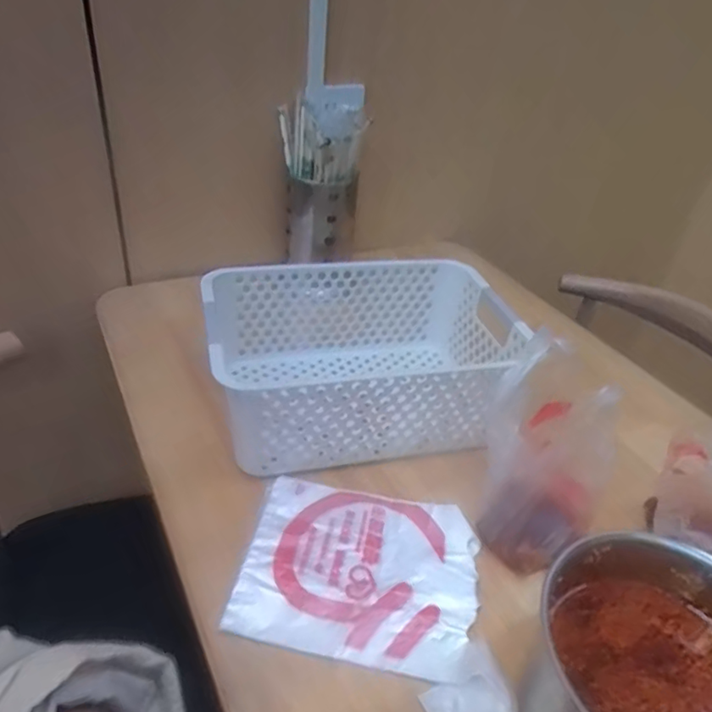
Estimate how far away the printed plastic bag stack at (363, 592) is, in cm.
46.4
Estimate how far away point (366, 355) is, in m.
0.53
